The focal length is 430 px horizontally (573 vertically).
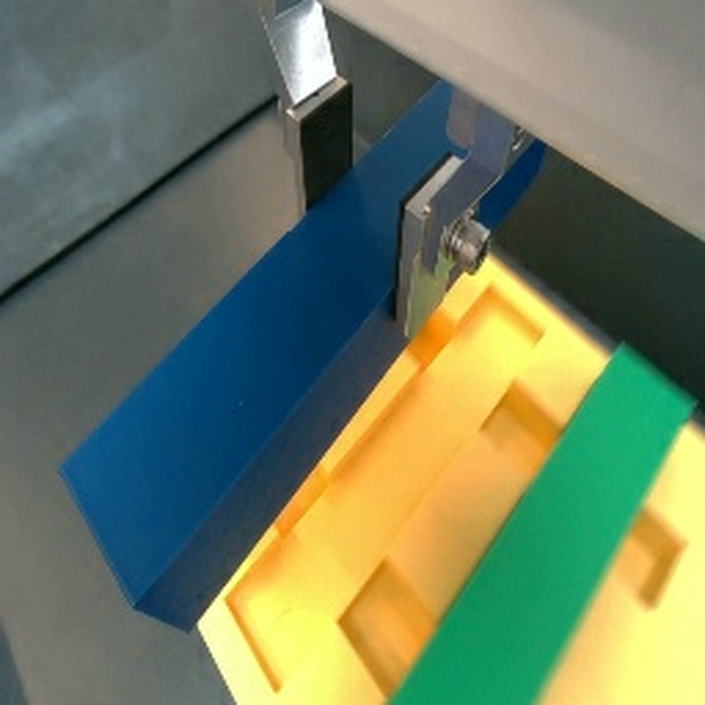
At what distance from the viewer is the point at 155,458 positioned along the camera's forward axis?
0.118 meters

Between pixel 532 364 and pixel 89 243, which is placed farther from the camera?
pixel 89 243

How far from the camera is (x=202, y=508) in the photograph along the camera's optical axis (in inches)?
4.43

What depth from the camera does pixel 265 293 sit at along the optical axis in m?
0.143

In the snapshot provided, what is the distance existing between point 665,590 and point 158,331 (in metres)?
0.330

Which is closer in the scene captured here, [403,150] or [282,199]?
[403,150]

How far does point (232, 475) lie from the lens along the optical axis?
0.116m

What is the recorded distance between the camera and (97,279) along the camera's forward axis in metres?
0.355

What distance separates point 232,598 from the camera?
0.201 meters

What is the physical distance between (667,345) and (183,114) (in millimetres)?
419

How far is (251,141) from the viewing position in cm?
42.3

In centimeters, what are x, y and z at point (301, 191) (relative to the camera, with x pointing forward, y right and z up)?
(15.5, -1.6, 4.4)

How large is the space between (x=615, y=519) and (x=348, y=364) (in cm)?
12.8

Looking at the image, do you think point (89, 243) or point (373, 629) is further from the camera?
point (89, 243)

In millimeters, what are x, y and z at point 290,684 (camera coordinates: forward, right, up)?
(180, -23, -105)

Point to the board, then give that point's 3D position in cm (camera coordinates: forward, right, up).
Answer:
(466,469), at (21.6, 6.2, -4.4)

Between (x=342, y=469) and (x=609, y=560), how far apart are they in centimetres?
12.3

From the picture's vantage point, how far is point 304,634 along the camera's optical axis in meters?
0.195
